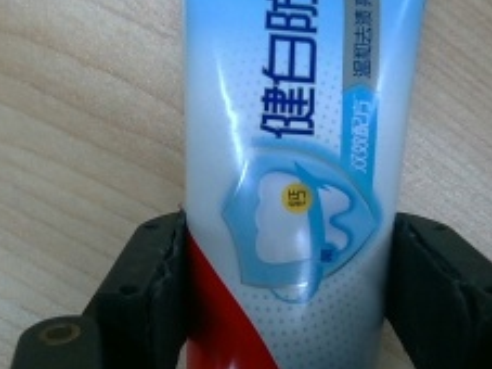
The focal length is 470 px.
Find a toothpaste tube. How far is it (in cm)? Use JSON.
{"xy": [304, 24], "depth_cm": 9.2}
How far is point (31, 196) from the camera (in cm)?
11.5
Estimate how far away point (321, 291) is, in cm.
8.5
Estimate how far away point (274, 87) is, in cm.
9.1
